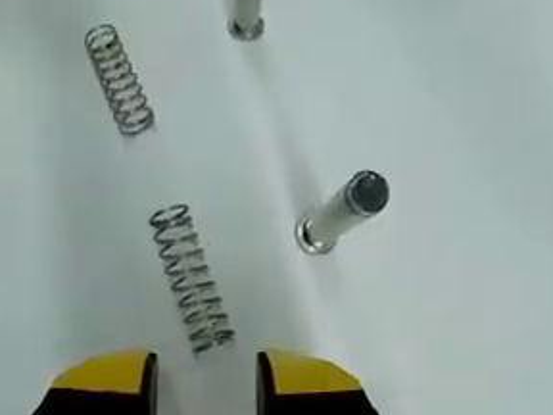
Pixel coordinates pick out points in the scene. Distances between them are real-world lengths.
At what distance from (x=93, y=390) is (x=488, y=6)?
0.274 metres

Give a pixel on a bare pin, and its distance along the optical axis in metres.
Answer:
[342, 216], 0.110 metres

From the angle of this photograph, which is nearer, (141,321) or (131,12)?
(141,321)

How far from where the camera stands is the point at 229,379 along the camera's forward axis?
0.451 feet

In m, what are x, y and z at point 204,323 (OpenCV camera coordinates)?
(-0.024, 0.042, 0.140)

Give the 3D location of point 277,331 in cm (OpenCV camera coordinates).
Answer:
(0.2, 4.5, 14.4)

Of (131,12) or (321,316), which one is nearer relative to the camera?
(321,316)

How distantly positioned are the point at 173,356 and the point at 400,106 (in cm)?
14.1

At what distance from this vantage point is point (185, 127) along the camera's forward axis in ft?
0.523

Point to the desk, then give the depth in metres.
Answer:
(486, 12), 0.206 metres

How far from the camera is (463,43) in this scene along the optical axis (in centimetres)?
19.5

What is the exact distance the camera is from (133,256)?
0.144 metres

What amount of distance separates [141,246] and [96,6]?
124mm

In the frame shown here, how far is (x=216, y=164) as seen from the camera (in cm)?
15.7

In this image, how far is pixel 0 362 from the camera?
124 millimetres

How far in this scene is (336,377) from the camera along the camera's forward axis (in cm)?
9.0

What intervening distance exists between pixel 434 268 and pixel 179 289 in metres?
0.102

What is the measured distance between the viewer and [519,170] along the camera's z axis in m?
0.179
